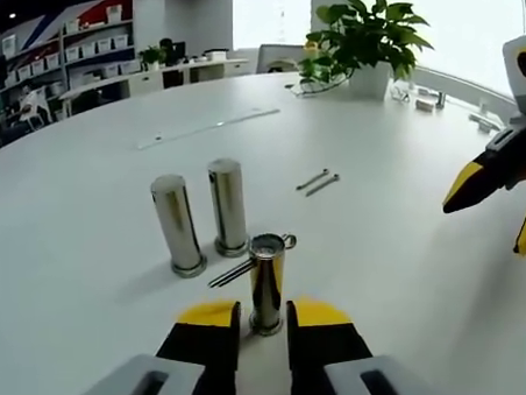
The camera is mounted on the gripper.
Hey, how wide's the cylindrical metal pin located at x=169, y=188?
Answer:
about 1.9 centimetres
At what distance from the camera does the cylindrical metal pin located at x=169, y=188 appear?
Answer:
about 12.3 centimetres
